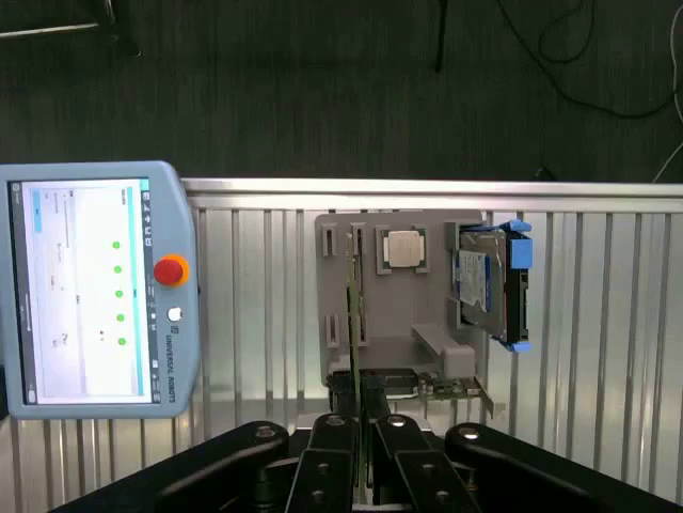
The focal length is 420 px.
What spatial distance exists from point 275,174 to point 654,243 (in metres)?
1.01

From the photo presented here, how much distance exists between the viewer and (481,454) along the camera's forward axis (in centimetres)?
9.5

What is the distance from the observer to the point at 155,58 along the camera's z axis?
1.27m

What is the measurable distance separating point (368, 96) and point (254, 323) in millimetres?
1016

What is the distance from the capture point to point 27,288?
1.571 feet

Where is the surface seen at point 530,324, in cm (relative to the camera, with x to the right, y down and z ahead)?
(24.7, 8.1, 54.2)

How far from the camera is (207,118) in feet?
4.24

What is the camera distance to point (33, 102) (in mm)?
1256

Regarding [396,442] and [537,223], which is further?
[537,223]

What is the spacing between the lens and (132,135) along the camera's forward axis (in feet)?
4.20

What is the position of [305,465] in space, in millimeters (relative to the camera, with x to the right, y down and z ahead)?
(-7, 41, 85)

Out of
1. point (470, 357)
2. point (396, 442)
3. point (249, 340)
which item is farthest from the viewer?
point (249, 340)

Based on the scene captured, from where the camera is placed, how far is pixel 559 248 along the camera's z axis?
1.760 feet

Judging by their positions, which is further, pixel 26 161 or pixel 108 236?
pixel 26 161

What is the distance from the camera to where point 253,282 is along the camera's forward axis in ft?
1.70

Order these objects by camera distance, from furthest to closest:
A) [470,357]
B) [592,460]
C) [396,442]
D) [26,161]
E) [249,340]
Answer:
1. [26,161]
2. [592,460]
3. [249,340]
4. [470,357]
5. [396,442]

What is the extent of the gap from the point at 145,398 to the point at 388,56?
1221 mm

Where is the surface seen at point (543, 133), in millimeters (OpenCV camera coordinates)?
(663, -419, 1363)

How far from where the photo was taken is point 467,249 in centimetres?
46.1

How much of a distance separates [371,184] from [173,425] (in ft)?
1.28

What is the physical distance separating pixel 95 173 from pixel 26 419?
30.1cm

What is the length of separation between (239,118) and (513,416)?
112.8cm

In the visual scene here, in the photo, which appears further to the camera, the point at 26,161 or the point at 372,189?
the point at 26,161
